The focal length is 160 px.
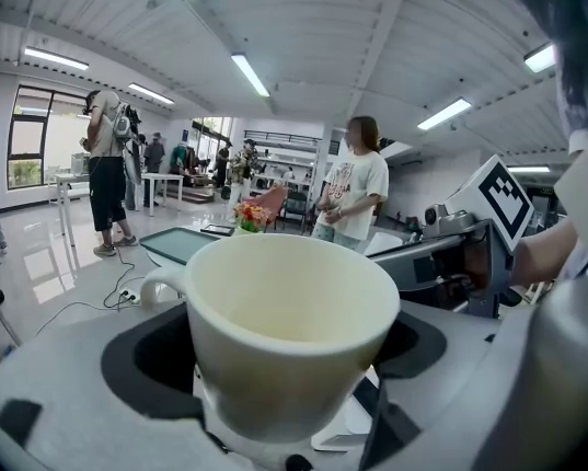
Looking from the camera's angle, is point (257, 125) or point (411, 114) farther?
point (257, 125)

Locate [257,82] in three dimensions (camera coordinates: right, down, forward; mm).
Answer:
(-536, -2373, 1921)

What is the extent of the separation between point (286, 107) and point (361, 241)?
3.897 m

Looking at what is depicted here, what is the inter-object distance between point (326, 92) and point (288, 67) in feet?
3.076

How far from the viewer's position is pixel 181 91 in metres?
2.396

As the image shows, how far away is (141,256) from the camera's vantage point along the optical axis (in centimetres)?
137.9

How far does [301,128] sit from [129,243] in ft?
15.924

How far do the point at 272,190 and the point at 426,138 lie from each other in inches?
159.33

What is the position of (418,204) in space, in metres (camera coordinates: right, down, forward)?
(3.910, -0.891, 4.480)

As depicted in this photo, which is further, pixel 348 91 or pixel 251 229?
pixel 348 91

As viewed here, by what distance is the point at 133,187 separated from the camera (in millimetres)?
2215

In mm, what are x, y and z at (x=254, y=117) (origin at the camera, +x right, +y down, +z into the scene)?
(-1026, -3130, 3690)

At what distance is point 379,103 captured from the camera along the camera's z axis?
7.926 feet

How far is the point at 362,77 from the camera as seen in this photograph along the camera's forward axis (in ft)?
5.611

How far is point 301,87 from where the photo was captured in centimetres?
243.4

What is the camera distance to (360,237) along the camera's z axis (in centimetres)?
118.8

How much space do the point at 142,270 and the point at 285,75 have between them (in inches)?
137.57

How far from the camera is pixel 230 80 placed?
225.9 cm

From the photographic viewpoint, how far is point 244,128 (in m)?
4.320

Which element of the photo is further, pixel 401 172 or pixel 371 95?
pixel 401 172

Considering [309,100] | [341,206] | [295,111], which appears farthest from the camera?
[295,111]

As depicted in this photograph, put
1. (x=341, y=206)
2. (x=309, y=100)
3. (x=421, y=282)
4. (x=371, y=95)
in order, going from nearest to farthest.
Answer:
(x=421, y=282) → (x=341, y=206) → (x=371, y=95) → (x=309, y=100)

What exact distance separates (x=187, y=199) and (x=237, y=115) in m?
2.708
